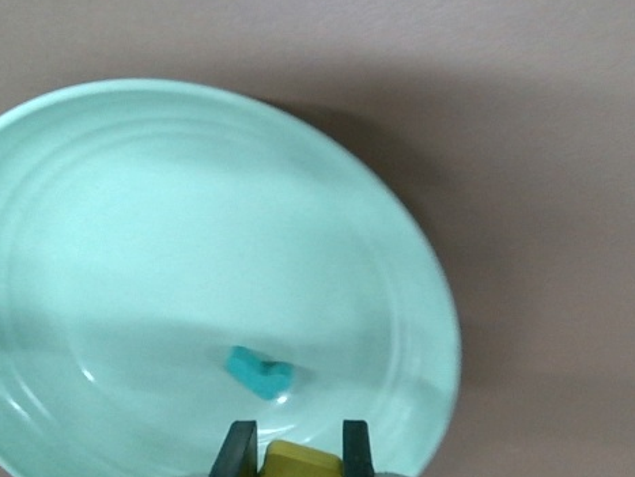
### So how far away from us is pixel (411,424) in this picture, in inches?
7.8 inches.

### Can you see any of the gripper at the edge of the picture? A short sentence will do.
Yes, its dark fingers show at the bottom edge.

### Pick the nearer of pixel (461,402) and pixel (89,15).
Pixel (89,15).

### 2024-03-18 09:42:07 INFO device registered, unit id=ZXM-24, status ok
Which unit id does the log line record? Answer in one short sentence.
The unit id in the log is ZXM-24.

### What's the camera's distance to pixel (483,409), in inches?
8.5 inches.

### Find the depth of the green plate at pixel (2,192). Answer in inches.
7.3 inches.

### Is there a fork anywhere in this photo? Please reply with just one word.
No

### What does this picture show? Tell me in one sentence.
A small teal curved object sits on a pale turquoise plate on a brownish surface, with dark gripper fingers and something yellow between them at the bottom edge.

